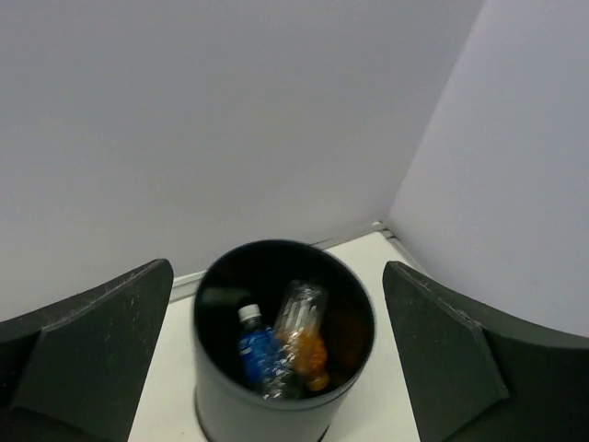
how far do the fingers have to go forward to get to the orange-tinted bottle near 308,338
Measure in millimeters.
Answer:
Around 127 millimeters to go.
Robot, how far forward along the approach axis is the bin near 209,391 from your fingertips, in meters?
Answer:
Around 0.034 meters forward.
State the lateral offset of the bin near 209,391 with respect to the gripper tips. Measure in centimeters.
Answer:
Just about 9.0 centimeters left.
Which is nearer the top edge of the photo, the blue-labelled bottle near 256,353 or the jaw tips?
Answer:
The jaw tips are nearer the top of the photo than the blue-labelled bottle near 256,353.
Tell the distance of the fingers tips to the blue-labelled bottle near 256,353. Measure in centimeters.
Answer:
Something like 41.7 centimeters.
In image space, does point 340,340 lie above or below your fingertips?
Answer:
In the image, point 340,340 is below the fingertips.
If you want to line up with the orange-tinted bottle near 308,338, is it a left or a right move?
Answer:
Should be right.
